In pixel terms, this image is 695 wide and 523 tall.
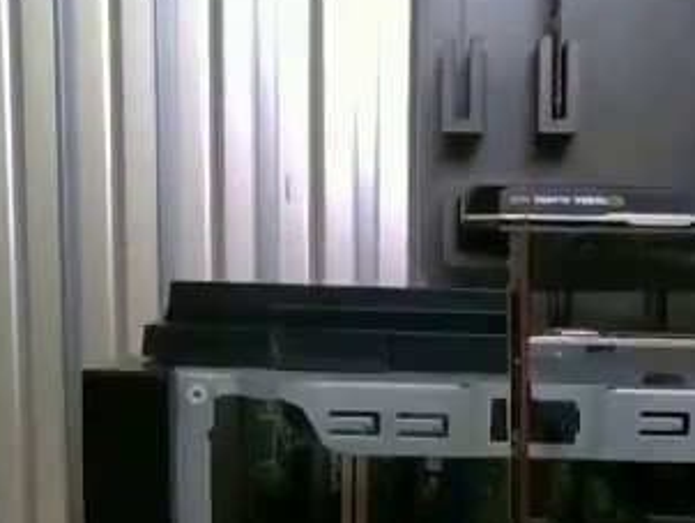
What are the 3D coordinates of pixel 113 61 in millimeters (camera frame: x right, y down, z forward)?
(-90, -77, 380)

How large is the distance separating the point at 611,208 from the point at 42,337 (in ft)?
0.764

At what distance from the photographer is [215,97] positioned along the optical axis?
0.376 m

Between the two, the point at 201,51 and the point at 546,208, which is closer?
the point at 546,208

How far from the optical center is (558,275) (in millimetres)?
362

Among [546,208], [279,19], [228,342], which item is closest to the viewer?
[228,342]

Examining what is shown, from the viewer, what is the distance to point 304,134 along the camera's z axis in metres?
0.372

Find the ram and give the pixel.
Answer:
(516, 491)

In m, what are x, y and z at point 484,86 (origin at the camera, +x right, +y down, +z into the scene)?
(0.053, -0.066, 0.350)

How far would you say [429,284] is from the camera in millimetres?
365

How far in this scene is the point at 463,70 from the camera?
0.355 meters

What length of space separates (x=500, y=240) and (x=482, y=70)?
0.218 ft

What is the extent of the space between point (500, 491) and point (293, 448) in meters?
0.084

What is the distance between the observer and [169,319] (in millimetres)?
235

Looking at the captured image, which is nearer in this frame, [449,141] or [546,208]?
[546,208]

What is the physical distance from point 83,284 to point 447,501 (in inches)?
6.67

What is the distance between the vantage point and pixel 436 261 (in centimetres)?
36.5

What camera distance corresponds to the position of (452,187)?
1.182 feet
